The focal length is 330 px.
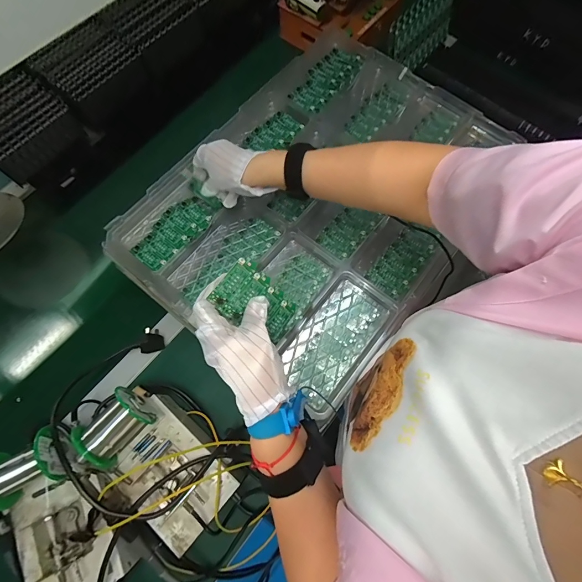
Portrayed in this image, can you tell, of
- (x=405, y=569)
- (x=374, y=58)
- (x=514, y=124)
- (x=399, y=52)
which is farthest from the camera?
(x=514, y=124)

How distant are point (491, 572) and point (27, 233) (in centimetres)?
88.4

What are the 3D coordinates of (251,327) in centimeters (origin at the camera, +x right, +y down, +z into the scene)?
(-3.7, 3.5, 30.7)

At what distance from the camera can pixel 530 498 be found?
0.158 m

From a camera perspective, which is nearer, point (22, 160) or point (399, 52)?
point (22, 160)

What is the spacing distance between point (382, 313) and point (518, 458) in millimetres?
285

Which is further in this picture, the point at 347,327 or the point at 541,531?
the point at 347,327

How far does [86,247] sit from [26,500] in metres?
0.530

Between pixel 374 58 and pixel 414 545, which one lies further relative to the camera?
pixel 374 58

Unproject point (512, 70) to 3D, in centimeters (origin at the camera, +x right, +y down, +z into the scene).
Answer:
(56.3, -56.2, 82.9)

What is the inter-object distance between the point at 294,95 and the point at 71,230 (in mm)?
573

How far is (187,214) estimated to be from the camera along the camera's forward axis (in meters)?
0.487

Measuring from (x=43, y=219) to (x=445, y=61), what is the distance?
3.284 ft

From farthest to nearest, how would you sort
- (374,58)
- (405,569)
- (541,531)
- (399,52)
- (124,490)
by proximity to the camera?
(399,52) > (374,58) > (124,490) > (405,569) > (541,531)

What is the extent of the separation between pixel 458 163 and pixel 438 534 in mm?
287

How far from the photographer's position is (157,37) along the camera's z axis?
2.219 ft

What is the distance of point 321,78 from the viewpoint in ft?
1.878

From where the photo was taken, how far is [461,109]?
1.819 ft

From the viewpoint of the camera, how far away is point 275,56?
0.892 metres

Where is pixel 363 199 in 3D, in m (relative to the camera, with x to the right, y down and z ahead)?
(0.083, -0.104, 0.373)

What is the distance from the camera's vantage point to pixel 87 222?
2.482 ft

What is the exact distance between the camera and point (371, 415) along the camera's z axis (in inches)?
10.20

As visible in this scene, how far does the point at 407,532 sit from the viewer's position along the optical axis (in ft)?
0.631
